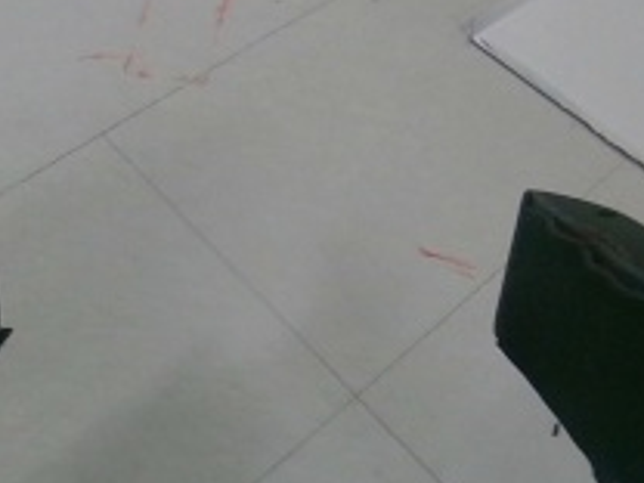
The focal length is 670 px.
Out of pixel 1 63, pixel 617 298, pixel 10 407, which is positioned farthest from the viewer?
pixel 1 63

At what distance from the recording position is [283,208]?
0.17 m

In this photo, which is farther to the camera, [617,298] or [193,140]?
[193,140]

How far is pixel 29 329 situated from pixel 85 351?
0.01 metres

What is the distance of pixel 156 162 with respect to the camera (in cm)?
16.8

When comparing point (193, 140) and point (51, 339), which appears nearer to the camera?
point (51, 339)

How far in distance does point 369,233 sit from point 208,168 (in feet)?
0.14

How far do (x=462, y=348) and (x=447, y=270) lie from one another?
0.02m

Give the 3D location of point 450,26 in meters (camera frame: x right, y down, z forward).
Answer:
(0.036, -0.062, 0.210)

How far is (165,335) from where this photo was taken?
0.471ft

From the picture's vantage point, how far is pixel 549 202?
0.325ft

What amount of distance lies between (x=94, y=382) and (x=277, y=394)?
39mm

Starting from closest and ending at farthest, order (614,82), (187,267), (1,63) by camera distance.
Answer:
(187,267), (1,63), (614,82)

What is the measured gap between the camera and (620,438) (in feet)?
0.28

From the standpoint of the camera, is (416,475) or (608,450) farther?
(416,475)

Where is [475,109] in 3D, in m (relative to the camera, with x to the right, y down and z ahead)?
(0.040, -0.035, 0.193)

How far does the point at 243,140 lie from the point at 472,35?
0.08m

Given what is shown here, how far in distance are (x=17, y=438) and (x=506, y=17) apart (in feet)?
0.58

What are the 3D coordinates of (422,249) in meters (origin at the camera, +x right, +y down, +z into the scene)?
(0.023, 0.002, 0.167)

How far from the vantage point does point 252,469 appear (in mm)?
131

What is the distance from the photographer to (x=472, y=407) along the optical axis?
147mm

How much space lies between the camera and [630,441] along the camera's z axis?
84mm

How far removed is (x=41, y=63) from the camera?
18.0 centimetres
